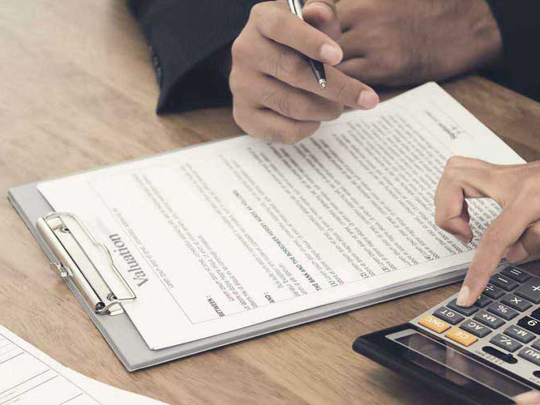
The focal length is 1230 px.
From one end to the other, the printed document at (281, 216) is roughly 0.297 meters.
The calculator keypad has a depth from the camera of 0.721 meters.
